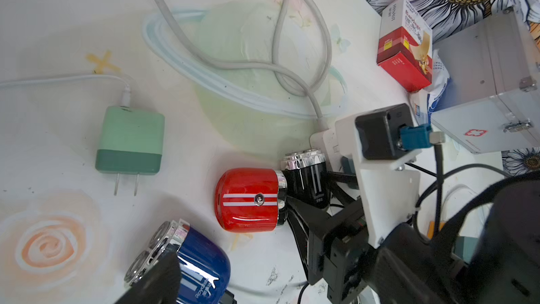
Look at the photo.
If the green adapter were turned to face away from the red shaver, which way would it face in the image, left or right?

Left.

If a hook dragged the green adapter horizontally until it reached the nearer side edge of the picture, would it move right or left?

Left.

